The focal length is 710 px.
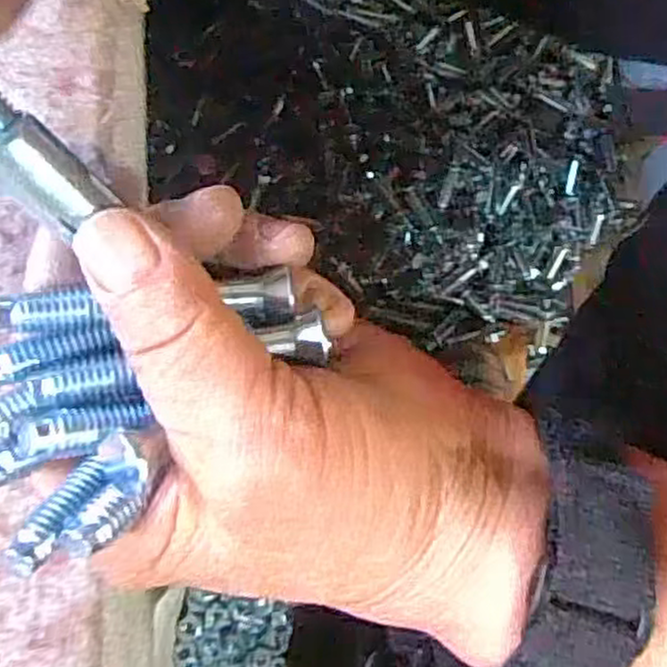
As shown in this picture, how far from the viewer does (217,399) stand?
135 mm

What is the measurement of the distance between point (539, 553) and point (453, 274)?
17.89 inches

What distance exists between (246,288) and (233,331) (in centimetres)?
2.5

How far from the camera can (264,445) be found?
134 millimetres

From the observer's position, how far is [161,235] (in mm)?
141

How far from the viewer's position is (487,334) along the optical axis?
24.64 inches

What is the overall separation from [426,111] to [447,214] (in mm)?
88

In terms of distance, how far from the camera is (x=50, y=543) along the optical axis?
5.74 inches

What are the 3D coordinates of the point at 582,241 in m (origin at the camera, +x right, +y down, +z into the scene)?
(0.232, -0.090, 0.632)

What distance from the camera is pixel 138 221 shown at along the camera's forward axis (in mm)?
141

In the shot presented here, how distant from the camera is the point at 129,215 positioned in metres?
0.140

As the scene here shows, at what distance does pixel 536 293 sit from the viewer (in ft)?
2.068

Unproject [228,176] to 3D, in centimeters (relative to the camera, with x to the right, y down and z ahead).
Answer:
(-8.4, -13.6, 58.2)

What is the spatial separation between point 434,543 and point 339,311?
5.4 cm

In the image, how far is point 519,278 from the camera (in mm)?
622

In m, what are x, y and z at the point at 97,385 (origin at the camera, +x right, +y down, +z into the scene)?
(-0.045, 0.008, 0.149)
